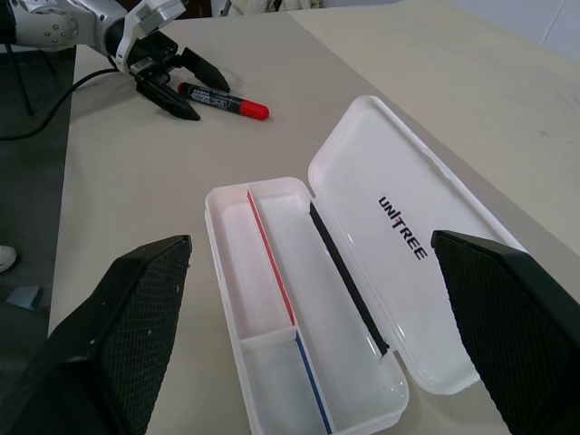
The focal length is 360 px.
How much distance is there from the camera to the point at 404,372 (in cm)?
21.4

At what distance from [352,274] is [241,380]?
0.10 meters

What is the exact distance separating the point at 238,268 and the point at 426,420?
0.476ft

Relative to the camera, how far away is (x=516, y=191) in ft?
1.10

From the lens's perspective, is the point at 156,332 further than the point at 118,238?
No

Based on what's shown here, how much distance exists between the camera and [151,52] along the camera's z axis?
0.39 meters

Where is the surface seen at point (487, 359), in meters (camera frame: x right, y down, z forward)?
(0.043, 0.030, 0.075)

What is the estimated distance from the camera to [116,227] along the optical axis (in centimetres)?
27.2

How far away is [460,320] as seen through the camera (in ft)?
0.28

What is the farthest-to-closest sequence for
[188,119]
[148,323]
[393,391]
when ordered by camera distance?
[188,119] > [393,391] > [148,323]

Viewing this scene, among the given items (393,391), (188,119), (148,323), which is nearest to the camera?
(148,323)

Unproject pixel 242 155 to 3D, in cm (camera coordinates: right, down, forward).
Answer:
(-4.1, -5.9, 34.4)

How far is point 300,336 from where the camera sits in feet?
0.69

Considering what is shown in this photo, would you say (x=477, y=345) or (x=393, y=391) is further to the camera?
(x=393, y=391)

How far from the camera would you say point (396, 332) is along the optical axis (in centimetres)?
20.1

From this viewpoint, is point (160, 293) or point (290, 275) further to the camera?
point (290, 275)

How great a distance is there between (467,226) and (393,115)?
0.09 meters

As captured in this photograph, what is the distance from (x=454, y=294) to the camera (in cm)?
9.1

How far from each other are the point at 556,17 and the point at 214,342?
761 millimetres

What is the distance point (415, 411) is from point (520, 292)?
0.16m

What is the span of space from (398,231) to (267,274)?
3.66 inches

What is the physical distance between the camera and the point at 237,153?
1.136ft

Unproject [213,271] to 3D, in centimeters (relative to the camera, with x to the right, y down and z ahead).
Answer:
(-5.0, 3.8, 24.9)
